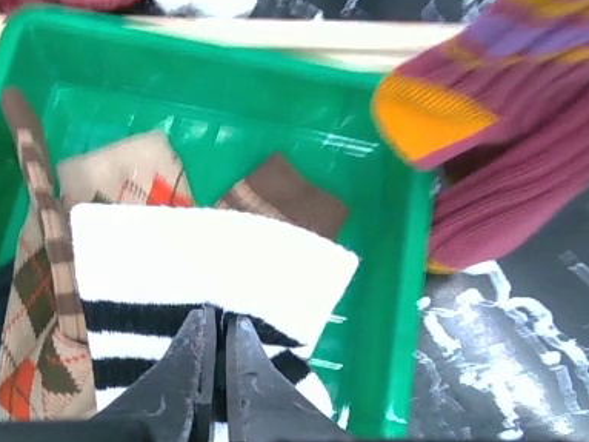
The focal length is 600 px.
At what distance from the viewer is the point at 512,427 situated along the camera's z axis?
1.147 ft

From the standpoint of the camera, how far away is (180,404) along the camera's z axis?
86 millimetres

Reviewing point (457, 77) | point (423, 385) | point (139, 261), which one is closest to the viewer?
point (139, 261)

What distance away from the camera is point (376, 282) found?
341mm

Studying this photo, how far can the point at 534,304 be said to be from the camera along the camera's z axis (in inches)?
14.80

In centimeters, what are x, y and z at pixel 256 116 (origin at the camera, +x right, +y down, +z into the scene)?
(-2.5, -6.6, 38.2)

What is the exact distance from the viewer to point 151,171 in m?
0.353

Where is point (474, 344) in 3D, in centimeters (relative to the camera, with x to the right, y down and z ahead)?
(10.6, 7.3, 36.2)

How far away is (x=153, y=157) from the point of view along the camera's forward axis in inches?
14.06

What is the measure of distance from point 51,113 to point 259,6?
157mm

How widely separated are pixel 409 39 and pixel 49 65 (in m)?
0.220

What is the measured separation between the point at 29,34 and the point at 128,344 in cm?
25.0

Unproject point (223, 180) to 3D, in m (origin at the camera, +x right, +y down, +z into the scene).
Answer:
(-0.044, -0.024, 0.371)

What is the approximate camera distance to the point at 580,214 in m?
0.399

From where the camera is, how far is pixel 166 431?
0.245 feet

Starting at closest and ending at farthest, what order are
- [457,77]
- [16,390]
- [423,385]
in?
[457,77] → [16,390] → [423,385]

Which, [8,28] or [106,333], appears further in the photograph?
[8,28]

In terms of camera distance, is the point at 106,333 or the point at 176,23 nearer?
the point at 106,333

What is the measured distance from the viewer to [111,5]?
1.297ft

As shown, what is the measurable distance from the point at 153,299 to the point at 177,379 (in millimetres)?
48

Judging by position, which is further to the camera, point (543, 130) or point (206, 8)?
point (206, 8)

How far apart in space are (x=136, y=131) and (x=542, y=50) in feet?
0.824

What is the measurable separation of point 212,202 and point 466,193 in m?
0.152
